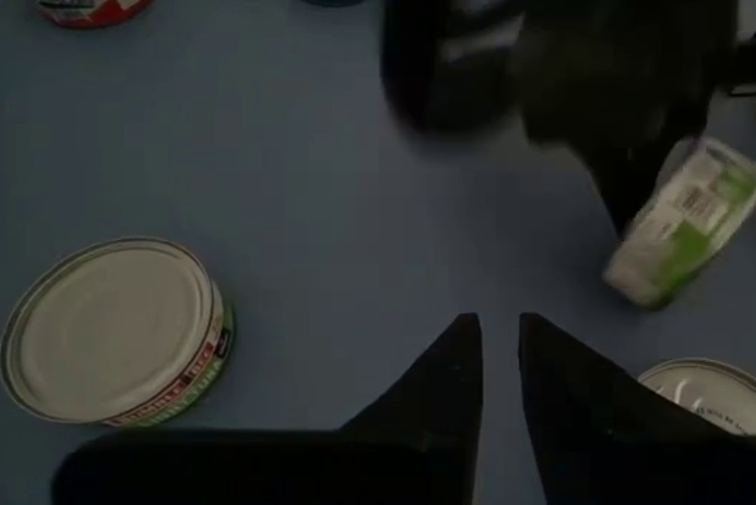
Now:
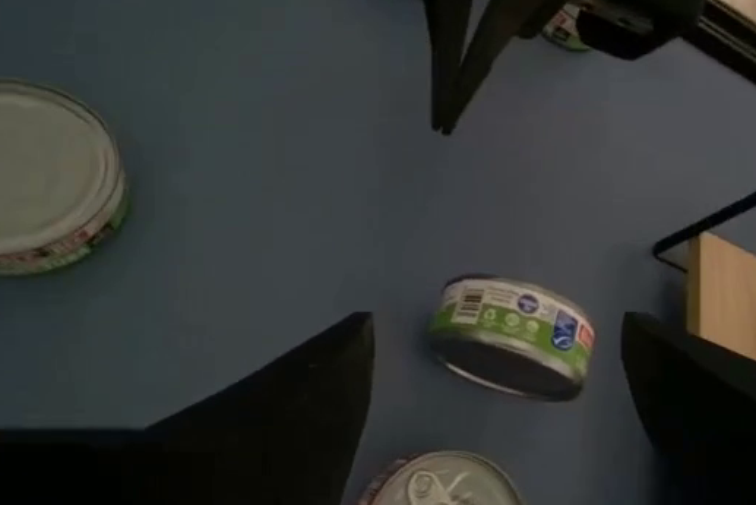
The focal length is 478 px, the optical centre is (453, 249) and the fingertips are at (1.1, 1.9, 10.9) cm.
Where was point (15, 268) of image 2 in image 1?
[170, 407]
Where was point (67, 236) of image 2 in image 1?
[197, 354]
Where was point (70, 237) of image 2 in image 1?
[200, 354]
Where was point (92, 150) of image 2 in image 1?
[181, 273]
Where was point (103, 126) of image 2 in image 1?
[176, 250]
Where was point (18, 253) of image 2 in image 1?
[166, 389]
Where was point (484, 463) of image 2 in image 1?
[703, 363]
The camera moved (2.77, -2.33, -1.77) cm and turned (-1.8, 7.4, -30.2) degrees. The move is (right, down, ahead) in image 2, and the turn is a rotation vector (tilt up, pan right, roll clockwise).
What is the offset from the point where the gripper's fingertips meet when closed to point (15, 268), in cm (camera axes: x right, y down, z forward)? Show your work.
In image 1: (170, 407)
Lens distortion: small
Without the rotation = (170, 407) rotated by (1.8, -7.4, 30.2) degrees = (40, 211)
Parallax in y = 211 − 268 = -57 px
Pixels from centre = 211 − 249 = -38 px
Depth = (focal length × move down − pixels from centre × move ahead) ÷ parallax = (478 × (-2.33) − (-38) × (-1.77)) ÷ (-57) = (-1113.74 − 67.26) ÷ (-57) = -1181 ÷ (-57) = 20.7 cm
Right of the camera ≈ -19.3 cm
Down from the camera ≈ 0.8 cm
From the fingertips = (right, down, depth) − fingertips = (-19.3, 0.8, 20.7) − (1.1, 1.9, 10.9) = (-20.4, -1.1, 9.8) cm
Between the fingers? no
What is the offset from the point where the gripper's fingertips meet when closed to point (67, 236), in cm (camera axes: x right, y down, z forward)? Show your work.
In image 1: (197, 354)
Lens distortion: small
Without the rotation = (197, 354) rotated by (1.8, -7.4, 30.2) degrees = (98, 176)
Parallax in y = 176 − 236 = -60 px
Pixels from centre = 176 − 249 = -73 px
Depth = (focal length × move down − pixels from centre × move ahead) ÷ parallax = (478 × (-2.33) − (-73) × (-1.77)) ÷ (-60) = (-1113.74 − 129.21) ÷ (-60) = -1242.95 ÷ (-60) = 20.7 cm
Right of the camera ≈ -17.0 cm
Down from the camera ≈ -0.6 cm
From the fingertips = (right, down, depth) − fingertips = (-17.0, -0.6, 20.7) − (1.1, 1.9, 10.9) = (-18.1, -2.5, 9.8) cm
Between the fingers? no
